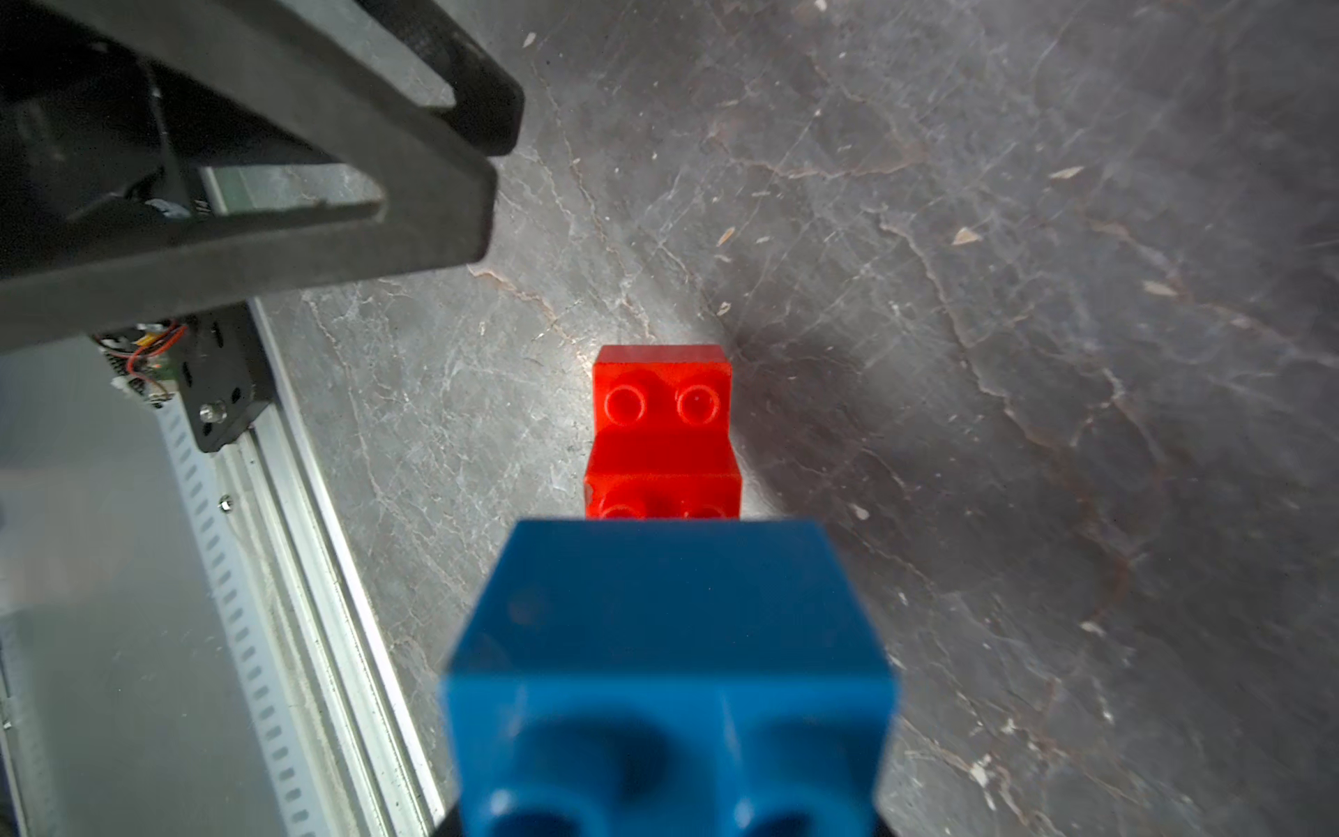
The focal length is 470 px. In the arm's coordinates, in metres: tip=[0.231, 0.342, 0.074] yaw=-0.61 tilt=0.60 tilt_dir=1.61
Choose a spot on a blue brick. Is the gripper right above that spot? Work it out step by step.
Blue brick: pixel (722, 646)
Going straight down, the gripper lands at: (735, 573)
Gap right in the picture: about 0.022 m, ignoring height (the point only appears left of the landing spot because of the viewpoint)
Gap up in the picture: about 0.025 m, ignoring height (the point only appears below the landing spot because of the viewpoint)
Picture right, in the arm's axes = (cos(yaw), sin(yaw)) = (cos(-0.61), sin(-0.61)) = (0.820, -0.573)
Picture up, in the arm's axes = (-sin(yaw), cos(yaw)) = (0.573, 0.820)
Move = gap right * picture right + gap up * picture up = 0.022 * (0.820, -0.573) + 0.025 * (0.573, 0.820) = (0.032, 0.008) m
Goal = tip + move = (0.231, 0.342) + (0.032, 0.008) = (0.263, 0.350) m
Distance to move = sqrt(0.032^2 + 0.008^2) = 0.033 m
Lined up (within 0.02 m)? 0.033 >= 0.02, so no
